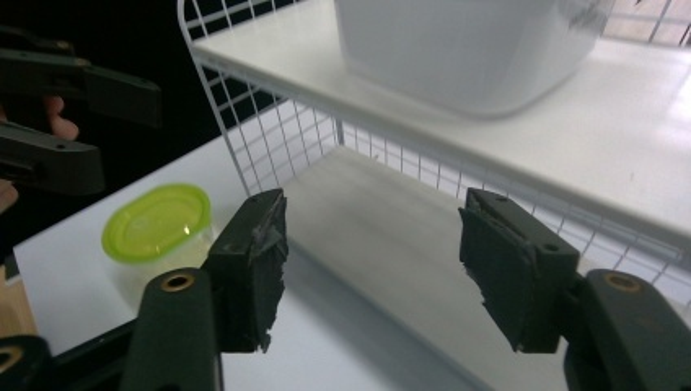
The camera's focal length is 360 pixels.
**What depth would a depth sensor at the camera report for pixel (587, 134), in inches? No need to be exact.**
6 inches.

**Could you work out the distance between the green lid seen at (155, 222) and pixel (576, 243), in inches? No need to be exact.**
16 inches.

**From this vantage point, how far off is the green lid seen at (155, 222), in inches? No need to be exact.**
14 inches.

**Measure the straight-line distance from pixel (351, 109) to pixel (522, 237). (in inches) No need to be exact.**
5 inches.

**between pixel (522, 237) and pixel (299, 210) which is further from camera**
Pixel (299, 210).

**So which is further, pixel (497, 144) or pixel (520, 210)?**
Pixel (497, 144).

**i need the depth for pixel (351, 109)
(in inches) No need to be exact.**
7 inches.

